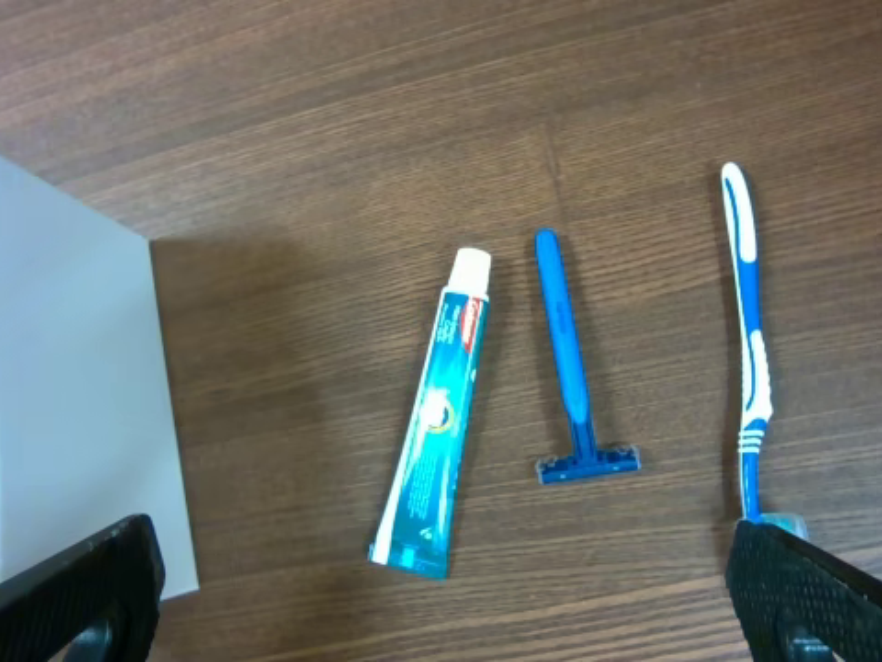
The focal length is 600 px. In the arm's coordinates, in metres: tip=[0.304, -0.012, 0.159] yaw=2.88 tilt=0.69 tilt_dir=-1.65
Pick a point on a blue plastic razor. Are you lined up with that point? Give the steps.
Blue plastic razor: at (594, 462)
Going straight down, the gripper lands at: (518, 506)
Error right in the picture ≈ 0.032 m
Error up in the picture ≈ 0.019 m
Picture right, in the arm's axes = (cos(yaw), sin(yaw)) = (cos(2.88), sin(2.88)) = (-0.966, 0.259)
Picture up, in the arm's axes = (-sin(yaw), cos(yaw)) = (-0.259, -0.966)
Move = error right · picture right + error up · picture up = 0.032 · (-0.966, 0.259) + 0.019 · (-0.259, -0.966) = (-0.036, -0.010) m
Goal = tip + move = (0.304, -0.012) + (-0.036, -0.010) = (0.268, -0.022) m
Distance to move = √((-0.036)² + (-0.010)²) = 0.037 m
Lined up (within 0.02 m)? 0.037 ≥ 0.02, so no
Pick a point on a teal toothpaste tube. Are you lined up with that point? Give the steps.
Teal toothpaste tube: at (410, 548)
Going straight down, the gripper lands at: (518, 506)
Error right in the picture ≈ -0.047 m
Error up in the picture ≈ -0.018 m
Picture right, in the arm's axes = (cos(yaw), sin(yaw)) = (cos(2.88), sin(2.88)) = (-0.966, 0.259)
Picture up, in the arm's axes = (-sin(yaw), cos(yaw)) = (-0.259, -0.966)
Move = error right · picture right + error up · picture up = -0.047 · (-0.966, 0.259) + (-0.018) · (-0.259, -0.966) = (0.050, 0.005) m
Goal = tip + move = (0.304, -0.012) + (0.050, 0.005) = (0.354, -0.007) m
Distance to move = √(0.050² + 0.005²) = 0.050 m
Lined up (within 0.02 m)? 0.050 ≥ 0.02, so no
